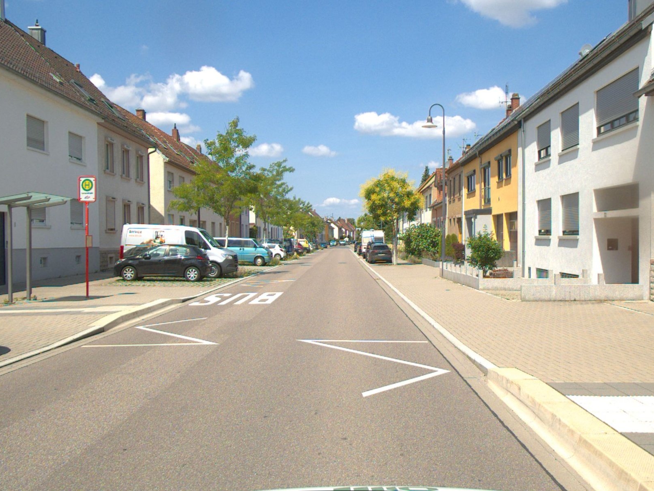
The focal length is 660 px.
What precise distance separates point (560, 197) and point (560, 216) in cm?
65

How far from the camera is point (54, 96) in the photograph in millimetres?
27398

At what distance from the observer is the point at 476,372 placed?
321 inches

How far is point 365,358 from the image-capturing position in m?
9.08

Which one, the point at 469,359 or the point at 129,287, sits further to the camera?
the point at 129,287

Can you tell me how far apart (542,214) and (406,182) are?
1794cm

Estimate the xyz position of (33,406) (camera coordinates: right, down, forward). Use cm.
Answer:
(-285, 149, 653)

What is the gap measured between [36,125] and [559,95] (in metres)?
20.4

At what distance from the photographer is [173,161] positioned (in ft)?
156

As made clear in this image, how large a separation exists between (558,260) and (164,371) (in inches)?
748

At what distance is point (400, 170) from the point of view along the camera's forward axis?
43.7 metres

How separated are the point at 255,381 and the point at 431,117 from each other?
72.9 ft

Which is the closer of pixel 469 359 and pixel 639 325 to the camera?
pixel 469 359

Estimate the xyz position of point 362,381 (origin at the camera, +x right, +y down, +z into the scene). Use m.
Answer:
(0.41, 1.48, 7.58)

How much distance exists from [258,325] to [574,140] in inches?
569

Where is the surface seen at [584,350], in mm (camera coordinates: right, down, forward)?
(3592, 1388, 9094)

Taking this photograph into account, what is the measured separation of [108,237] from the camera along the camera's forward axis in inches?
1364

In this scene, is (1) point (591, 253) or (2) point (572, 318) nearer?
(2) point (572, 318)

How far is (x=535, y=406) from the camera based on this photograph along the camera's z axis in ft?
20.4

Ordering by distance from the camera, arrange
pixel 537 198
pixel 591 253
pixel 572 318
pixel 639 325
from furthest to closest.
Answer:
pixel 537 198, pixel 591 253, pixel 572 318, pixel 639 325

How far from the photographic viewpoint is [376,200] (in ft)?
144

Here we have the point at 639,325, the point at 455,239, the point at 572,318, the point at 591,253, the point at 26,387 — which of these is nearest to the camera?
the point at 26,387

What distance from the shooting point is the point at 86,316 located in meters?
13.7
